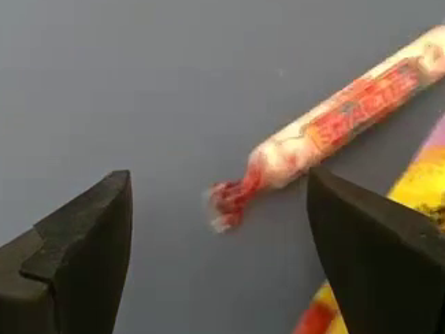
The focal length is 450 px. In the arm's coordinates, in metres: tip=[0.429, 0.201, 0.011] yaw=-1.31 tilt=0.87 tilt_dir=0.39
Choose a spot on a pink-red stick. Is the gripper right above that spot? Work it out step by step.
Pink-red stick: pixel (356, 106)
Going straight down, the gripper lands at: (224, 206)
Offset right in the picture ≈ 0.035 m
Offset up in the picture ≈ 0.022 m
Picture right, in the arm's axes = (cos(yaw), sin(yaw)) = (cos(-1.31), sin(-1.31)) = (0.258, -0.966)
Picture up, in the arm's axes = (-sin(yaw), cos(yaw)) = (0.966, 0.258)
Move = offset right · picture right + offset up · picture up = 0.035 · (0.258, -0.966) + 0.022 · (0.966, 0.258) = (0.030, -0.028) m
Target = tip + move = (0.429, 0.201) + (0.030, -0.028) = (0.459, 0.173) m
Distance to move = √(0.030² + (-0.028)²) = 0.041 m
Lined up (within 0.02 m)? 0.041 ≥ 0.02, so no
